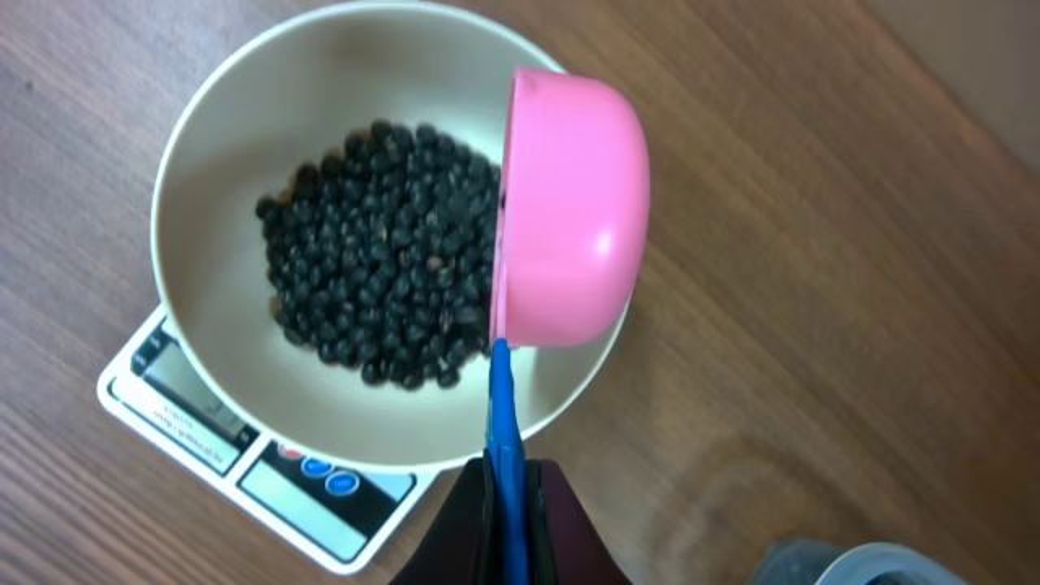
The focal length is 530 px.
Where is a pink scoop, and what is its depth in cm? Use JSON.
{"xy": [576, 169], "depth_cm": 11.4}
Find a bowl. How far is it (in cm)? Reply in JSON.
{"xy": [410, 64], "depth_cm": 21.8}
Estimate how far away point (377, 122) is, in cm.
24.3
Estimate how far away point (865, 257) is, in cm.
34.2
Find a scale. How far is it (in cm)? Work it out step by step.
Position in the image: (333, 509)
Edges: (114, 359), (394, 529)
Size in the image = √((394 − 114)² + (529 − 359)²) = 328 px
True size ≈ 15.3 cm
Depth = focal length × true size ÷ size in the image = 530 × 15.3 ÷ 328 = 24.7 cm
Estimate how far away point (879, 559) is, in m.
0.247
